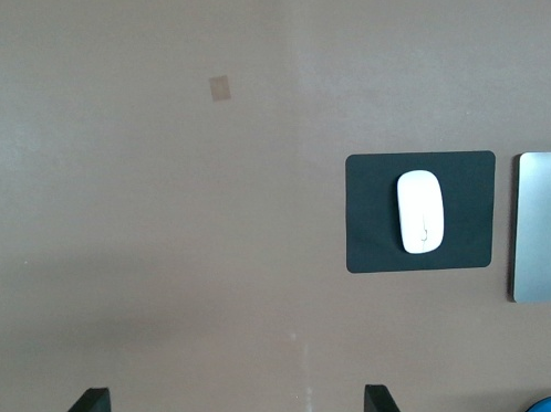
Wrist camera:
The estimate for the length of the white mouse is eleven centimetres.
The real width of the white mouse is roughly six centimetres.
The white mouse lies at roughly fifty-seven centimetres from the camera.
